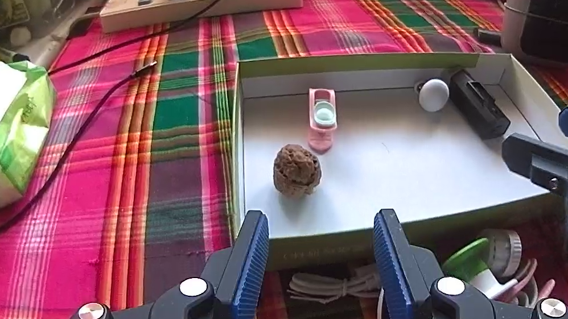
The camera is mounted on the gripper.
### From the camera's view, would pushing the black battery pack on its left side make it slide toward the brown walnut?
no

### If a crop box centered on the grey heater were slid until it was centered on the white ball, would it slide right or left?
left

### Suppose the photo is turned upside down. Does the brown walnut end up nearer the bottom than the black battery pack?
no

### Which direction should the grey heater be pushed, toward the camera or away from the camera, so it ends up the same distance from the lens as the brown walnut?
toward the camera

### From the camera's viewpoint, on which side of the black battery pack is the pink clip located: left or right?
left

### In this frame rotated by 180 degrees, is the white ball to the right or left of the brown walnut?
left

